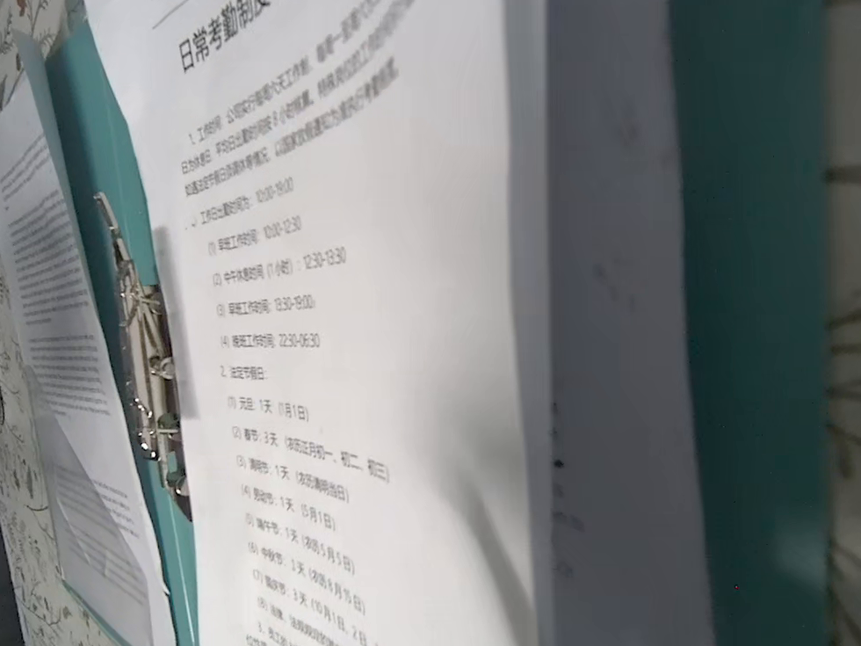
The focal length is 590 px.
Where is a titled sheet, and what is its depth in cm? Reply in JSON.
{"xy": [103, 526], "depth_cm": 34.8}
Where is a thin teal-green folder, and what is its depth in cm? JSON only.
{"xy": [103, 171], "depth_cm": 25.8}
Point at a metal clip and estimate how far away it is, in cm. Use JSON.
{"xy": [149, 366], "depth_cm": 22.7}
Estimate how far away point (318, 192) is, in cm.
14.1
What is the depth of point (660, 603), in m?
0.105
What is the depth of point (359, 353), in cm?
13.8
